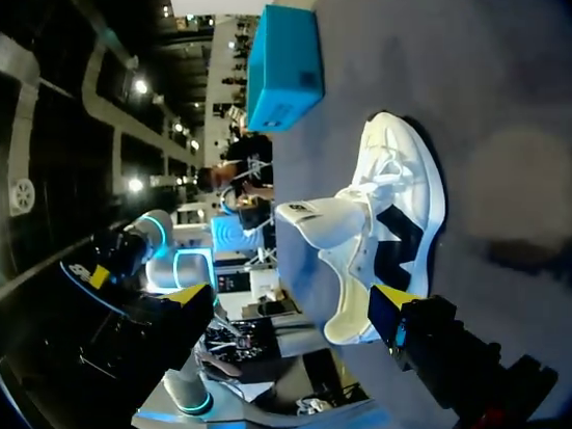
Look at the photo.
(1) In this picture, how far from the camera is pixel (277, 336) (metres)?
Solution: 1.32 m
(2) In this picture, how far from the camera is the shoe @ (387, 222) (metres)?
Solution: 0.21 m
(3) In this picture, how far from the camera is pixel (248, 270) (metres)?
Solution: 4.41 m
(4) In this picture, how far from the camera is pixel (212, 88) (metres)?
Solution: 6.28 m
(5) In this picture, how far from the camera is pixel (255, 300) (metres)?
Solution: 4.26 m
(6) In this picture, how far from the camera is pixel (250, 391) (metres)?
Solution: 2.34 m
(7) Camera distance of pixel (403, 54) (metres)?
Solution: 0.21 m
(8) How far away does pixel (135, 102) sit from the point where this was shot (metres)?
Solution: 5.18 m
